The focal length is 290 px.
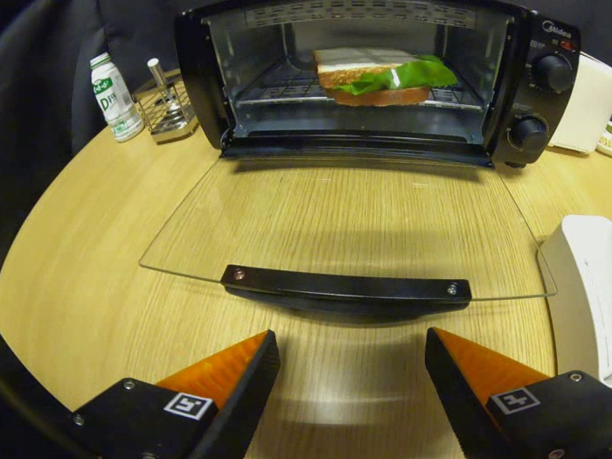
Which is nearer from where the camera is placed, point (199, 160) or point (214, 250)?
point (214, 250)

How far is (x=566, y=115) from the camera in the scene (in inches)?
7.97

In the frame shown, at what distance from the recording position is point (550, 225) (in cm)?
18.3

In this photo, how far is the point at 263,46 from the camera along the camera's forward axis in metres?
0.26

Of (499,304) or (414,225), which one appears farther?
(414,225)

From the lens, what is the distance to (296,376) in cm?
15.7

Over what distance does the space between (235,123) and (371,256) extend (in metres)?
0.19

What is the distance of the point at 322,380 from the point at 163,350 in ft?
0.39

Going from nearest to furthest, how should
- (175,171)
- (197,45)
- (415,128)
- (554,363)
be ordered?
(554,363) < (197,45) < (415,128) < (175,171)

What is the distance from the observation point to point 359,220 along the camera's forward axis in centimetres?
21.8

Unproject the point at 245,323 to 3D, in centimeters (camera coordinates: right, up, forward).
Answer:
(-4.3, -7.3, 18.3)

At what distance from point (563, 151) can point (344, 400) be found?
387mm

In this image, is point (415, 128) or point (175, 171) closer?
point (415, 128)

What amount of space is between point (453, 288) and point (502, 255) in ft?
0.29

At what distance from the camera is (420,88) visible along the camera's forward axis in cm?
18.3

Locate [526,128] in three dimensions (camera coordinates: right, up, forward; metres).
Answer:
(0.178, 0.096, 0.169)

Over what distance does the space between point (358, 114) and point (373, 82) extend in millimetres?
76

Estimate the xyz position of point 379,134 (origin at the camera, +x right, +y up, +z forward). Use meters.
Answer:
(0.062, 0.094, 0.227)

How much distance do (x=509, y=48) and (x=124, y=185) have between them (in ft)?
1.42

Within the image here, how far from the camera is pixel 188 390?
8.7 centimetres

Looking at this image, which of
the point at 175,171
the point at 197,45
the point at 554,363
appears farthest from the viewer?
the point at 175,171

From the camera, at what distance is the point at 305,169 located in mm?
264

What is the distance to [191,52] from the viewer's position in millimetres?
179
